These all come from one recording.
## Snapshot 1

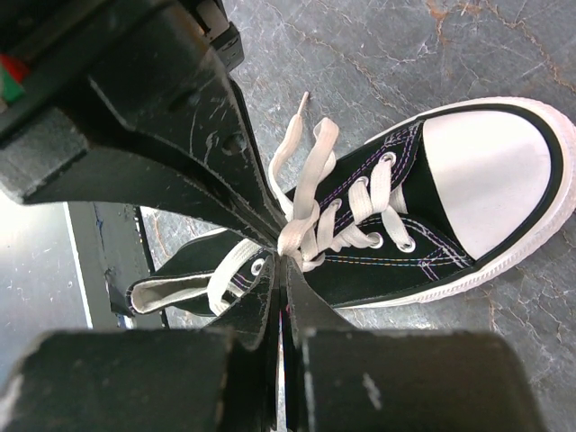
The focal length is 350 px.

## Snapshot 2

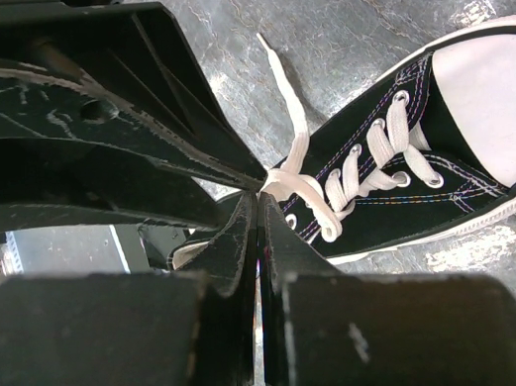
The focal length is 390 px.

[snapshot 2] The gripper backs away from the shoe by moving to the left.
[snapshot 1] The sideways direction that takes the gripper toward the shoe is right.
